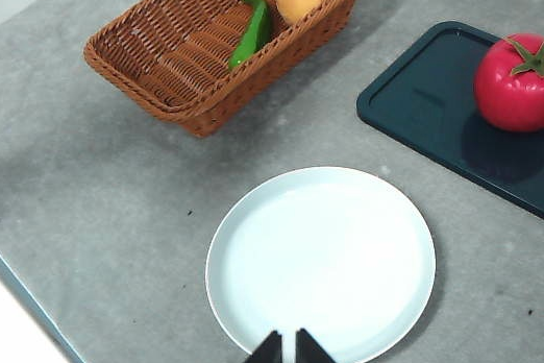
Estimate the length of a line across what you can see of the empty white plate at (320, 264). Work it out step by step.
True span ≈ 18.5 cm
Opposite edges: (205, 268), (435, 268)
Apparent span = 435 − 205 = 230 px
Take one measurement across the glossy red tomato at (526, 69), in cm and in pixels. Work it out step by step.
True span ≈ 8.0 cm
Opposite edges: (526, 33), (526, 131)
Apparent span = 131 − 33 = 98 px
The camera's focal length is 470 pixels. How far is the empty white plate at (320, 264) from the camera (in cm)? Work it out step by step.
Distance from the camera = focal length × true span ÷ apparent span = 470 × 18.5 ÷ 230 = 37.8 cm
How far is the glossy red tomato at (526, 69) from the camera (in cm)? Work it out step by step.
Distance from the camera = focal length × true span ÷ apparent span = 470 × 8.0 ÷ 98 = 38.4 cm
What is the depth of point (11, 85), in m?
0.61
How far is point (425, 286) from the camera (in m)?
0.35
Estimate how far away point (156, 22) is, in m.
0.55
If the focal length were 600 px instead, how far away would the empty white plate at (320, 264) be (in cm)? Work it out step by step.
Distance from the camera = focal length × true span ÷ apparent span = 600 × 18.5 ÷ 230 = 48.3 cm
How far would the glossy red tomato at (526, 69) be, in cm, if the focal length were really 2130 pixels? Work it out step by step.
Distance from the camera = focal length × true span ÷ apparent span = 2130 × 8.0 ÷ 98 = 173.9 cm
